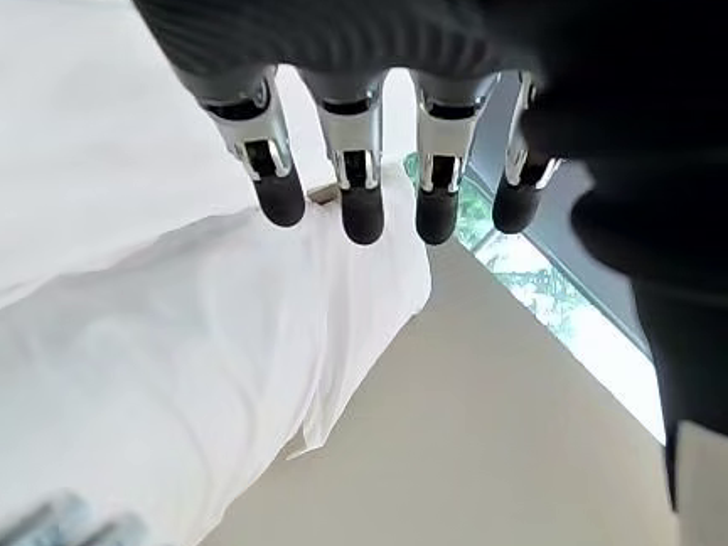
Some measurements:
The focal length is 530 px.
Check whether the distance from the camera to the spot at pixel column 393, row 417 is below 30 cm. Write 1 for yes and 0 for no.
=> 0
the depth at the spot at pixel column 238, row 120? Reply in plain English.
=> It's 12.8 cm away.
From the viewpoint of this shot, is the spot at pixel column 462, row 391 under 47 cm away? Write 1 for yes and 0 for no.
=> 0
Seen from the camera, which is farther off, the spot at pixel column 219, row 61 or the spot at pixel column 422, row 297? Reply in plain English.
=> My answer is the spot at pixel column 422, row 297.
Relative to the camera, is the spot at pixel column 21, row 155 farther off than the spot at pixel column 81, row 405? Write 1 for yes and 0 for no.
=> 0
